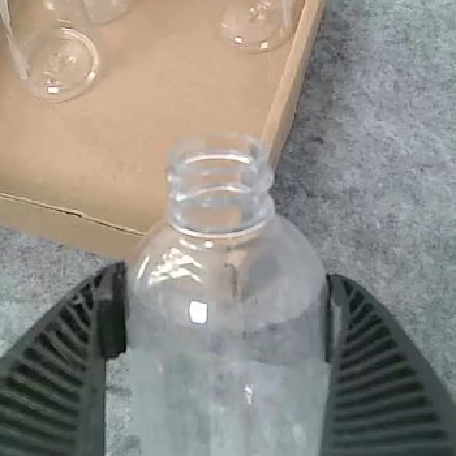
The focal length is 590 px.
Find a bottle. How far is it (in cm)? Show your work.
Position in the image: (226, 310)
Edges: (127, 320), (323, 320)
Apparent size = 323 - 127 = 196 px
Physical size ≈ 4.3 cm
Depth = focal length × physical size / apparent size = 590 × 4.3 / 196 = 12.9 cm
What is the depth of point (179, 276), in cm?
12.5
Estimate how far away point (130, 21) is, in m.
0.30
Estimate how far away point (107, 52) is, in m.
0.29
